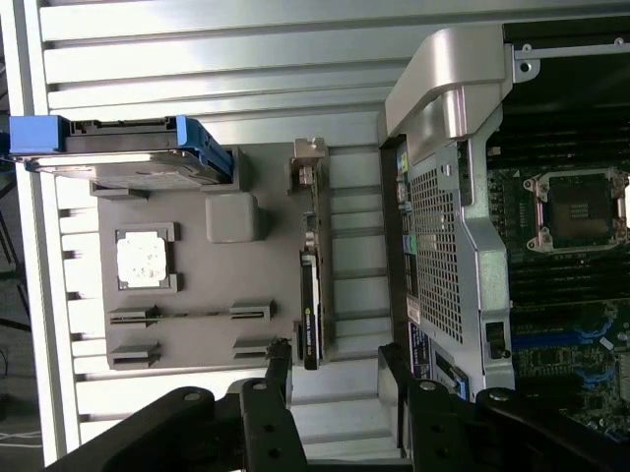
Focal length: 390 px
From where the picture was taken, point <188, 442> is about 9 centimeters away.
From point <414, 148> to point <168, 70> it is 24 centimeters.
The distance from the camera to point <168, 70> is 37 centimeters.
The real-world distance between point <394, 31> and point <546, 314> is approximately 30 centimeters.
Depth-wise, of point <414, 148> and point <546, 314>, the nearer is point <414, 148>.
The distance of point <311, 207> from point <188, 442> is about 29 centimeters.
The distance between the lens and point <394, 31> is 37 centimeters.
